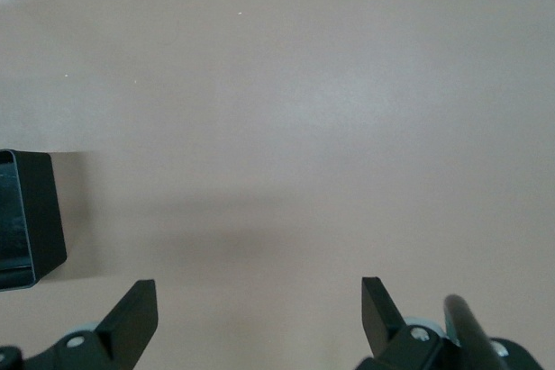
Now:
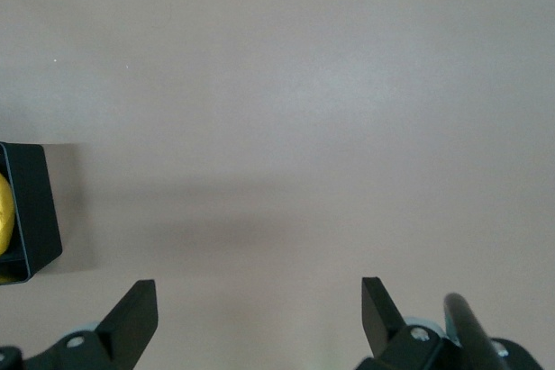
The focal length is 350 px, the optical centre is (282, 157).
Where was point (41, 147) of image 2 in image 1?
[49, 155]
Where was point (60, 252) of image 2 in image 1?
[65, 259]
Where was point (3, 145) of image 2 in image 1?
[12, 152]
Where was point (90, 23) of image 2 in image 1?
[101, 38]
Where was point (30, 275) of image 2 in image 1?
[35, 280]
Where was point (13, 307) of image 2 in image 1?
[16, 313]
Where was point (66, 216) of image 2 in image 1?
[71, 224]
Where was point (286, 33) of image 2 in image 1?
[289, 49]
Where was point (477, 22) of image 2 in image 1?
[474, 41]
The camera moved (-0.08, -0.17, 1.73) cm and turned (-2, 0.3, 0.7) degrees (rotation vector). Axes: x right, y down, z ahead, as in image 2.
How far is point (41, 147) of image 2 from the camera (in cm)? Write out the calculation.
Match in image 1: (49, 155)
Lens distortion: small
With the camera's turn undone = (49, 155) rotated by (2, -0.3, -0.7) degrees = (46, 146)
Disparity in x = 46 − 41 = 5 px, too small to triangulate
Depth by eye ≈ 66.7 cm
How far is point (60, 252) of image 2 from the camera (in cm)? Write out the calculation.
Match in image 1: (65, 259)
Lens distortion: small
With the camera's turn undone = (65, 259) rotated by (2, -0.3, -0.7) degrees = (66, 249)
Disparity in x = 66 − 60 = 6 px, too small to triangulate
Depth by eye ≈ 68.7 cm
